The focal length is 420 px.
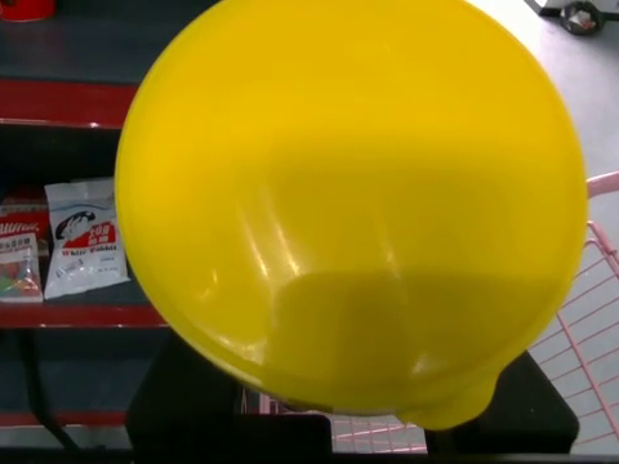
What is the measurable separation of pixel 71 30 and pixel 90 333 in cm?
82.6

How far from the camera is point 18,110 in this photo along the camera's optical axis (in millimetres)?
387

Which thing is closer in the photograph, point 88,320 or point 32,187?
point 88,320

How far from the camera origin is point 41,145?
789 millimetres

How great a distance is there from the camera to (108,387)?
3.255 feet

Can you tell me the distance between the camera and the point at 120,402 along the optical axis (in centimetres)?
97.5

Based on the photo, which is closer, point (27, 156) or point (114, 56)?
point (114, 56)

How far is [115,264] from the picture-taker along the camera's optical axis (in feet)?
2.347

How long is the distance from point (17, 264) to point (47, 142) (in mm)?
247

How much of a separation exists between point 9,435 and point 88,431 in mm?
172

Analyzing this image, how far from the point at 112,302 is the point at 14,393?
0.513 metres

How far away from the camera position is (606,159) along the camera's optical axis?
218.3cm

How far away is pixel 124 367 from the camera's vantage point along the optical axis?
3.345 ft

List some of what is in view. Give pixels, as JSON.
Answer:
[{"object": "yellow lid", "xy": [351, 193]}]

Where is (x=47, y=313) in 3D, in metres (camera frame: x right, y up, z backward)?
(-0.439, -0.137, -0.685)

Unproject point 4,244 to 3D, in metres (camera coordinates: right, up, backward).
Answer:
(-0.522, -0.021, -0.697)

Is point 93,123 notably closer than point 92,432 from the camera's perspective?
Yes

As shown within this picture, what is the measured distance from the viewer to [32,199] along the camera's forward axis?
802mm
